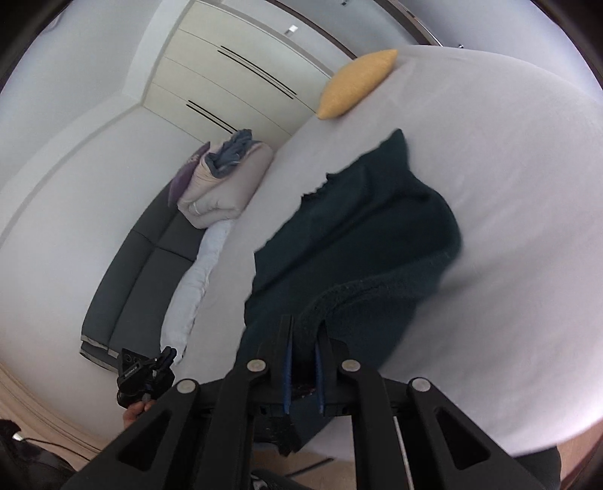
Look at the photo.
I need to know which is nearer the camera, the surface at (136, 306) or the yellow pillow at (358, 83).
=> The yellow pillow at (358, 83).
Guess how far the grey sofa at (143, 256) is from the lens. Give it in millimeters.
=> About 1388 mm.
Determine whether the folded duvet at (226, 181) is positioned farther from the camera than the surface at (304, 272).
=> Yes.
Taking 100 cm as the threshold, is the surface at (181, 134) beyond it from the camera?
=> Yes.
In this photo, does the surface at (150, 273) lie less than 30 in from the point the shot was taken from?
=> No.
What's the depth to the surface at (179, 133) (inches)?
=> About 84.2 in.
